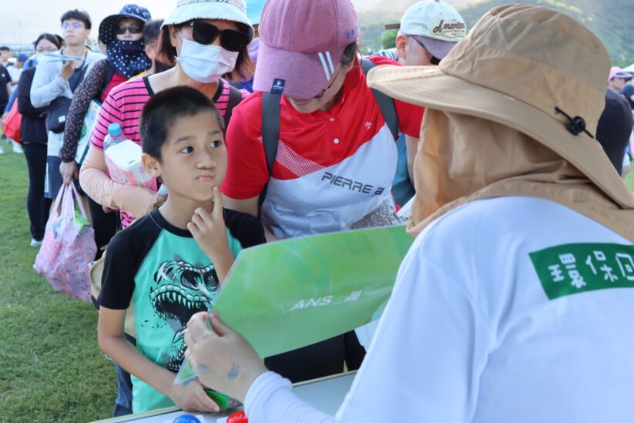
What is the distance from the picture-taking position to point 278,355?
1.80m

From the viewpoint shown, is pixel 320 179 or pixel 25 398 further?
pixel 25 398

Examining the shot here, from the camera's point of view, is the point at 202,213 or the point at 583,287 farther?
the point at 202,213

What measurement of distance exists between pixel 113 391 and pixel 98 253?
2.86 feet

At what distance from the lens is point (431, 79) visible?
2.88ft

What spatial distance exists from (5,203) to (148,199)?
5960 millimetres

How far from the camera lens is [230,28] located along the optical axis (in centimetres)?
214

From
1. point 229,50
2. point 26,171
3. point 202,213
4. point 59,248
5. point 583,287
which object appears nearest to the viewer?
point 583,287

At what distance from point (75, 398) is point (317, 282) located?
2.36 m

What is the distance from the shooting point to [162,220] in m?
1.64

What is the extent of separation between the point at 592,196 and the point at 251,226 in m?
1.05

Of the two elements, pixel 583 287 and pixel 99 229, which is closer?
pixel 583 287

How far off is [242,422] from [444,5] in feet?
8.35

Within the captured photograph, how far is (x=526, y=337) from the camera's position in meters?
0.73

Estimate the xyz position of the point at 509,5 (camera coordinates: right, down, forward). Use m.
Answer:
(0.27, -0.29, 0.89)

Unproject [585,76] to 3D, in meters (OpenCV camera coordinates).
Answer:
(0.35, -0.18, 0.82)

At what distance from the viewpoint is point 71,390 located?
10.0 ft

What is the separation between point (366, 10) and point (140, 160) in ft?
201

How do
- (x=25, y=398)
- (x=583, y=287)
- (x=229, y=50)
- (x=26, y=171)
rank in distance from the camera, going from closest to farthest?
(x=583, y=287) < (x=229, y=50) < (x=25, y=398) < (x=26, y=171)

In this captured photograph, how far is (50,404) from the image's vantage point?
2946 millimetres

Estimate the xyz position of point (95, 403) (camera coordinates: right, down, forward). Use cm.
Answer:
(-107, 93, 297)

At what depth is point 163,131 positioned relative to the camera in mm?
1676

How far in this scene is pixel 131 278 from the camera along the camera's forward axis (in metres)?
1.57
